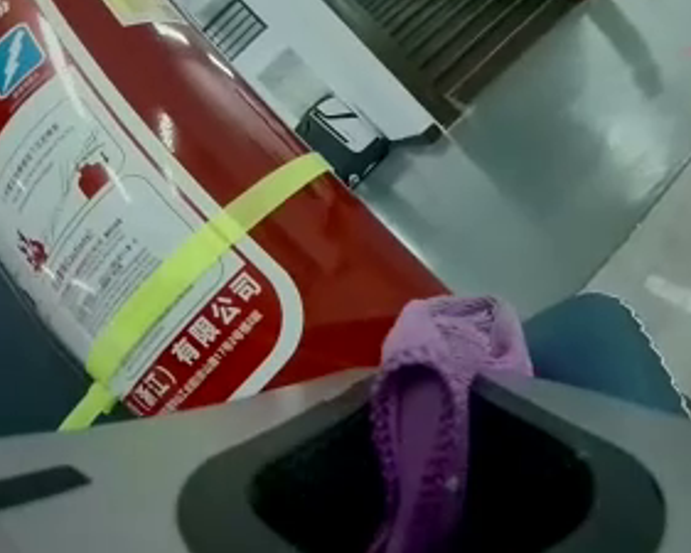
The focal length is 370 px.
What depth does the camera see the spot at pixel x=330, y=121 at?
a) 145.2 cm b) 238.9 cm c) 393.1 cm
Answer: c
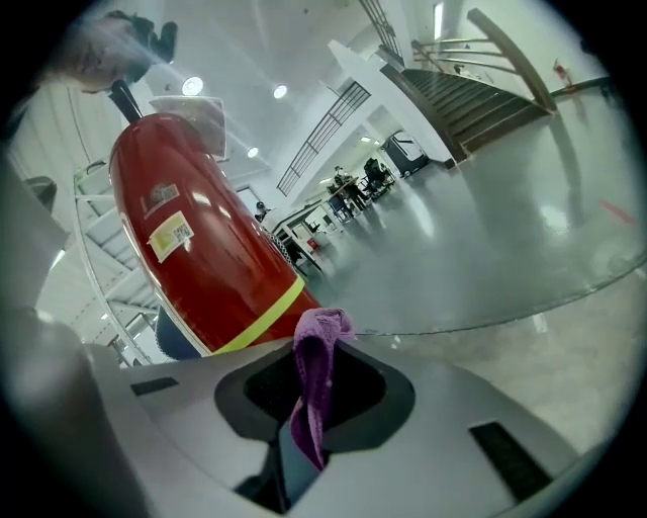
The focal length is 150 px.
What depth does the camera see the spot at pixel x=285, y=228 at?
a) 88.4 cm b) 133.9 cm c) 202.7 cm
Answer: c
